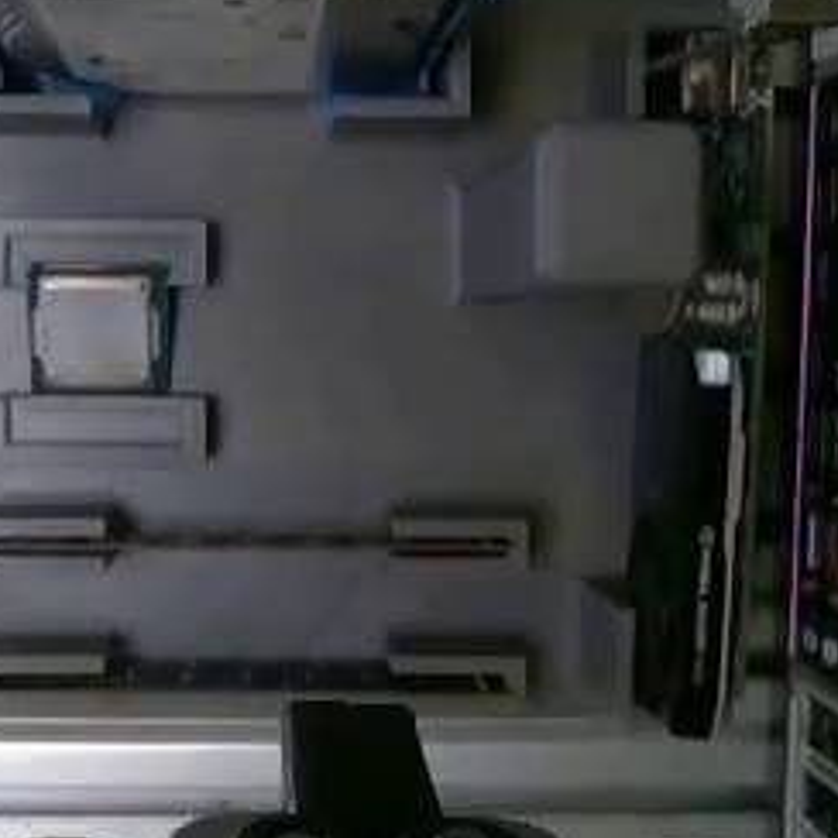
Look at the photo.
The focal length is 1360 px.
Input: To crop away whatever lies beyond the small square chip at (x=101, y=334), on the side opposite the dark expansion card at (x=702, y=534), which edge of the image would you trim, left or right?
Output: left
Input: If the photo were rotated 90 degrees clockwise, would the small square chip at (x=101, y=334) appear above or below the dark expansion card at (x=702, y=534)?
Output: above
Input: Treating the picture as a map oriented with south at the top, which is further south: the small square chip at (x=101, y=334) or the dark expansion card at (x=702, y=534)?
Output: the small square chip
